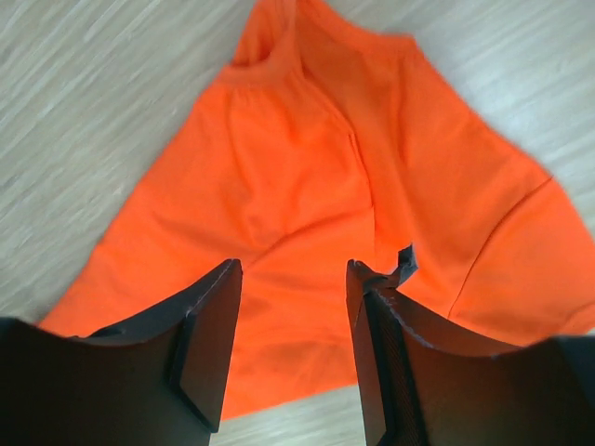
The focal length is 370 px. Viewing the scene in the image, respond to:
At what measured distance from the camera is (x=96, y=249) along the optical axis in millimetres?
348

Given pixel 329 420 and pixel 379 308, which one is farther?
pixel 329 420

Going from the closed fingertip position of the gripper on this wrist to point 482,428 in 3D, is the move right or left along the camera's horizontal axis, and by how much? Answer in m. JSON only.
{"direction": "right", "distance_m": 0.027}

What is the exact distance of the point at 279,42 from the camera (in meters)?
0.257

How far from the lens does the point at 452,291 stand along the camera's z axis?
307 mm

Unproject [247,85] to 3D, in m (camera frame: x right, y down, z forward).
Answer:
(-0.038, -0.103, 0.272)

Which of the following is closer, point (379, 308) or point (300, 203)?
point (379, 308)

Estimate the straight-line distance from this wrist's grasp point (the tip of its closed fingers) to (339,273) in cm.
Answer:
17.4

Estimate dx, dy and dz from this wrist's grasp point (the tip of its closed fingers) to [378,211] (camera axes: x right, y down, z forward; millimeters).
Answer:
(67, -27, 143)

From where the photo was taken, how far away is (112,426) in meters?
0.054

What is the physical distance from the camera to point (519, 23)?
0.754 ft

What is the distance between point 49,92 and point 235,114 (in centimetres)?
16.5

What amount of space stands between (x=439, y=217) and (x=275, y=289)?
155mm

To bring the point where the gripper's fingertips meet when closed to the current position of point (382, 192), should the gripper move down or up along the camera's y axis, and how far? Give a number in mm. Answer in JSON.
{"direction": "up", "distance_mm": 41}

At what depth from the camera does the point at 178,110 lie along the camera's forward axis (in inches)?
11.43

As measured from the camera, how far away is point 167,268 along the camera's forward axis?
341 millimetres

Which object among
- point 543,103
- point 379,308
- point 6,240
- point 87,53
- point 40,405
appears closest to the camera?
point 40,405

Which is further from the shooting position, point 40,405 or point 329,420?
point 329,420

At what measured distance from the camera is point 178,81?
0.281 meters

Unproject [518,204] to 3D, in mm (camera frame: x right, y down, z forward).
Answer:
(165, -13, 272)

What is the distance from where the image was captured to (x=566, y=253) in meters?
0.279

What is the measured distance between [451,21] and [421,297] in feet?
0.689

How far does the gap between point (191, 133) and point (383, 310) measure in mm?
248

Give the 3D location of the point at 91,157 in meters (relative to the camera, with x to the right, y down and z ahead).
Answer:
(-0.184, -0.058, 0.321)

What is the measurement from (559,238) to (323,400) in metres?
0.273

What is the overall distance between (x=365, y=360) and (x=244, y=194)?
0.710 feet

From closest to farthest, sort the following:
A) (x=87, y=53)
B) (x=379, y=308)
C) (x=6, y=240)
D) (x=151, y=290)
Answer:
(x=379, y=308), (x=87, y=53), (x=151, y=290), (x=6, y=240)
